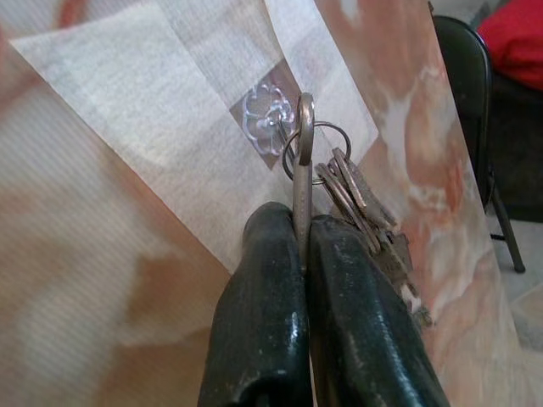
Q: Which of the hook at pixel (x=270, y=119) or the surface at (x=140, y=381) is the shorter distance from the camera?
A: the surface at (x=140, y=381)
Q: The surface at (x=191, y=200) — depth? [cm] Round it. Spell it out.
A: nine centimetres
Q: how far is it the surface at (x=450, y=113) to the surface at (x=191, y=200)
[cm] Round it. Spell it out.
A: twenty-one centimetres
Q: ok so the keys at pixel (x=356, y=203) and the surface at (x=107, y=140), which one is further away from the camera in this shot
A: the keys at pixel (x=356, y=203)
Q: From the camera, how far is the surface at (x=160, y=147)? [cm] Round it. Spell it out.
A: nine centimetres
